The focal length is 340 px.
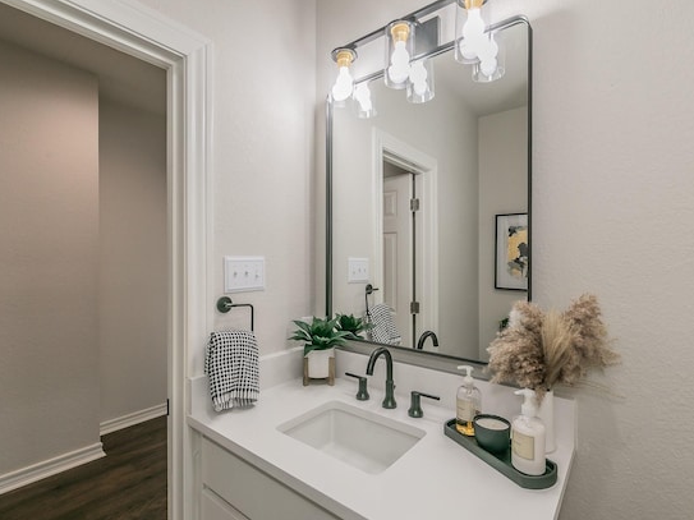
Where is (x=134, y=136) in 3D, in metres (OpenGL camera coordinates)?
(-1.66, 0.97, -2.67)

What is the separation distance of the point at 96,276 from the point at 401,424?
2.20 m

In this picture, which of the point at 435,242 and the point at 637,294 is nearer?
the point at 637,294

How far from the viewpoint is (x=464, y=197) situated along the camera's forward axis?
3.55 ft

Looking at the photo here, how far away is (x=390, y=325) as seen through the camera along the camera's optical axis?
50.2 inches

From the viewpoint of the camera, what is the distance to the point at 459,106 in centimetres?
110

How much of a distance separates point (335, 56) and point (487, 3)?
552 mm

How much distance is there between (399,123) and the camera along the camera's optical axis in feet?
4.09

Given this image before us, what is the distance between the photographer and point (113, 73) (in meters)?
2.20

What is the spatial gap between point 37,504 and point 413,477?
2.19 metres

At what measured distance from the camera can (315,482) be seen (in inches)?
28.4

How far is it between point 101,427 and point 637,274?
319 centimetres

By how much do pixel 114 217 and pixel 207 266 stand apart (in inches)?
77.0

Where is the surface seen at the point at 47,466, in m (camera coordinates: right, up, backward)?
(-1.75, -1.21, -1.99)

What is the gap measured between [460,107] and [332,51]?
0.56 m

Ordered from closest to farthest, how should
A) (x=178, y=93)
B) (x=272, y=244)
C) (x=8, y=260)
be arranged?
(x=178, y=93) → (x=272, y=244) → (x=8, y=260)

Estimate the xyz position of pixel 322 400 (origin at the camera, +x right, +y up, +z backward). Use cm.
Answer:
(-8, -48, -116)

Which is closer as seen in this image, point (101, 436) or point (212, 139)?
point (212, 139)

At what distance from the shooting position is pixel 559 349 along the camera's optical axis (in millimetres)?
725

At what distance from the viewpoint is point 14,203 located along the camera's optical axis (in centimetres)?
189

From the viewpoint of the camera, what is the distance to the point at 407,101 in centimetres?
121

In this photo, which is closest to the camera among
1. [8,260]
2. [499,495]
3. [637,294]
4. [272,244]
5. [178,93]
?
[499,495]

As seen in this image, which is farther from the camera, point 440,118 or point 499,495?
point 440,118
